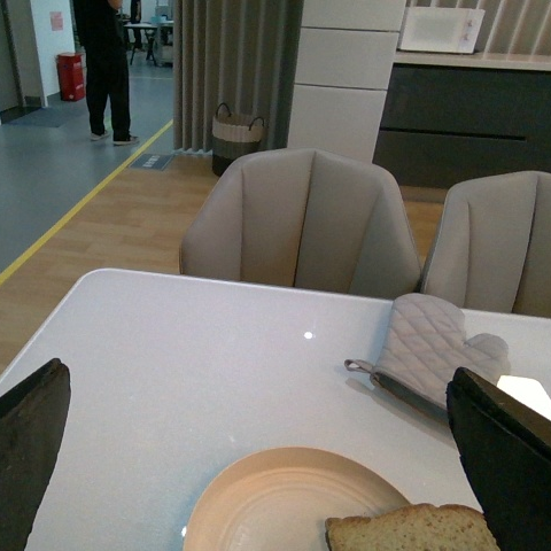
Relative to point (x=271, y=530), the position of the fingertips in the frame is higher.
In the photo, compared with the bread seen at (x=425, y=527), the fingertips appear higher.
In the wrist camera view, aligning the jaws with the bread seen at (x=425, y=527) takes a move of 16.7 cm to the right and 29.7 cm down.
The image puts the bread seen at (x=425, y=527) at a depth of 37.7 cm.
